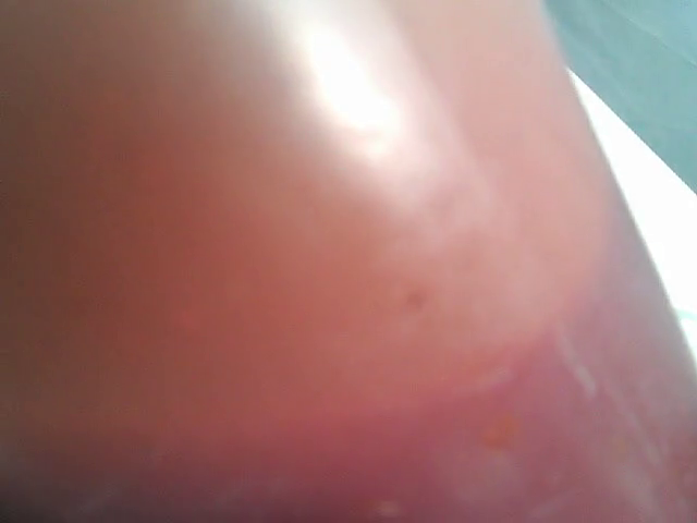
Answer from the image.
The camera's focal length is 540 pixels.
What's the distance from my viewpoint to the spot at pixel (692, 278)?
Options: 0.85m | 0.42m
0.42m

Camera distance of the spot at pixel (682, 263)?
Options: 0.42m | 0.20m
0.42m

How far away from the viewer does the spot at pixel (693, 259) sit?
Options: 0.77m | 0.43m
0.43m

